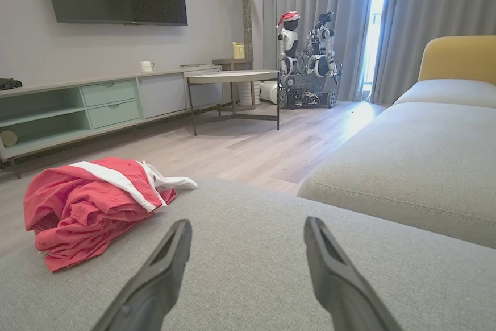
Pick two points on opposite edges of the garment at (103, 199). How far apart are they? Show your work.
Actual span ≈ 13.3 cm
Opposite edges: (77, 162), (125, 231)
Apparent span = √((125 - 77)² + (231 - 162)²) = 84 px
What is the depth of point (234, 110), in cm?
302.8
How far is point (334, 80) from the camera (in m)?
3.25
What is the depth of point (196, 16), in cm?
292.5
